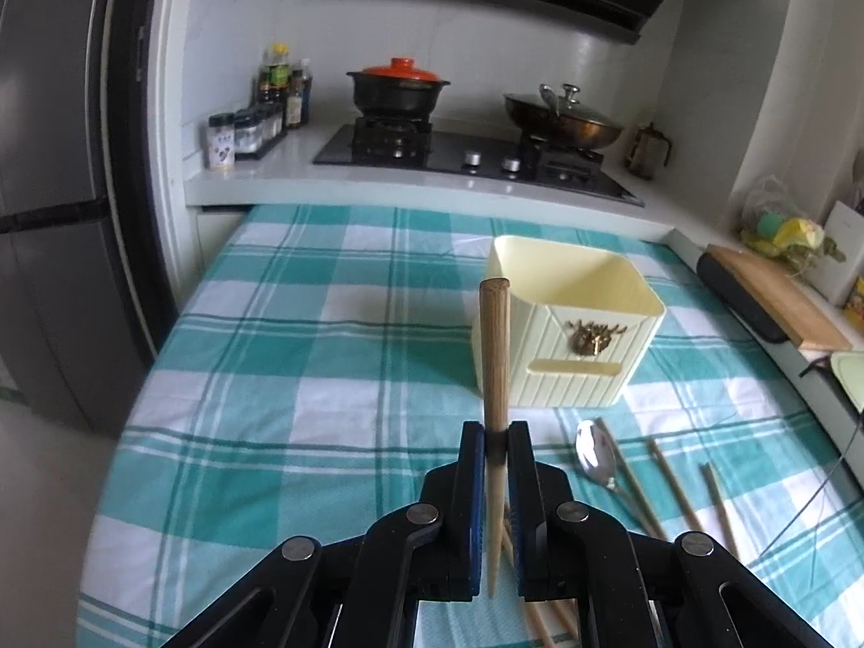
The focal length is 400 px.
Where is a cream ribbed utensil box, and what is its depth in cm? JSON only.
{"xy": [586, 315], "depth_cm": 33.6}
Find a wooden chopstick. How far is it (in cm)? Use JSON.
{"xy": [652, 445], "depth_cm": 39.1}
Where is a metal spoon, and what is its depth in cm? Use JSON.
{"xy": [598, 457], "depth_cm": 35.1}
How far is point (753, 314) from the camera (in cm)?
60.8
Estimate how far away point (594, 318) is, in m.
0.340
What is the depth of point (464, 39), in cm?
97.8
